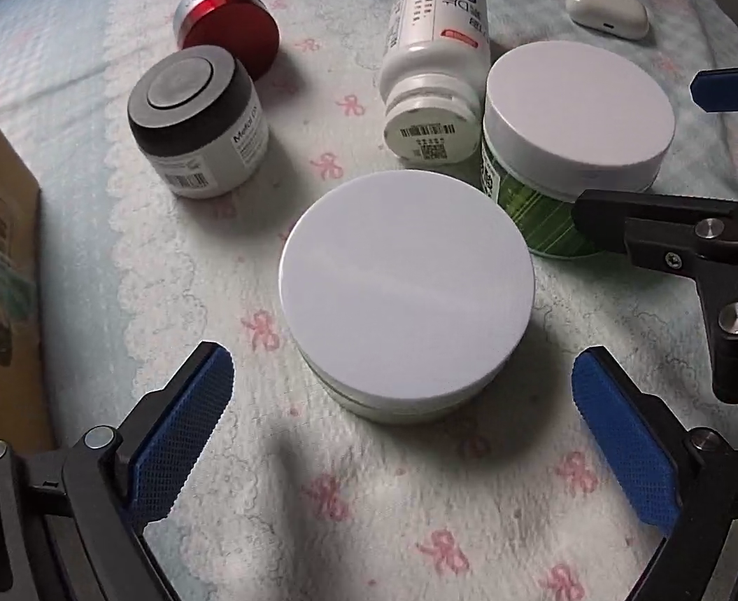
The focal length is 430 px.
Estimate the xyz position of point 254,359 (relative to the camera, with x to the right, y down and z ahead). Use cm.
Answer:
(-3.9, 2.1, 14.4)

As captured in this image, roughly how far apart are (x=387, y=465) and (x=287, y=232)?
0.09 metres

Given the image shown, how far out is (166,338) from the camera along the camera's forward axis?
14.9 cm

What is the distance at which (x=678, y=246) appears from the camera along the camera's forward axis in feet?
0.25

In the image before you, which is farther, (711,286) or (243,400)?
(243,400)

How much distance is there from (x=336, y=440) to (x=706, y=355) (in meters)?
0.13

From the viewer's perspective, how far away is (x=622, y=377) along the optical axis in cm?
8.9

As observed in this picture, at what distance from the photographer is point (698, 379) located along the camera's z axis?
11.8 cm

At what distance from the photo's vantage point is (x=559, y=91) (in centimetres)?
11.8

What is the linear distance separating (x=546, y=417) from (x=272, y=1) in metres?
0.28

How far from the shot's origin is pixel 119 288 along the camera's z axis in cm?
15.8

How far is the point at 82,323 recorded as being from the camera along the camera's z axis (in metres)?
0.15

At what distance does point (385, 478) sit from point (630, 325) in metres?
0.10

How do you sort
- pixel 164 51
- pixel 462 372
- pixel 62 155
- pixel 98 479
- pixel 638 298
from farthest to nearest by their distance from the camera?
pixel 164 51 > pixel 62 155 > pixel 638 298 > pixel 462 372 > pixel 98 479

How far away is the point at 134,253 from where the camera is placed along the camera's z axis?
0.16 m

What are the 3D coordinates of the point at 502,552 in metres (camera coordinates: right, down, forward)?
(0.037, 0.077, 0.109)

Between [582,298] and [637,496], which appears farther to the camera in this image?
[582,298]

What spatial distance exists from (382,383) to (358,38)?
0.20 meters

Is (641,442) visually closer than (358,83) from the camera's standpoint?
Yes

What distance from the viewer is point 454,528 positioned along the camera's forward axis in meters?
0.11

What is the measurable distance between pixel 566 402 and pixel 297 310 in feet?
0.29

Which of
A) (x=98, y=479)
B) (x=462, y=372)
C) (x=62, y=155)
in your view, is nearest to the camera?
(x=98, y=479)

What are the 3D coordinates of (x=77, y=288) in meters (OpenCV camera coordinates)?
(-0.129, 0.000, 0.159)
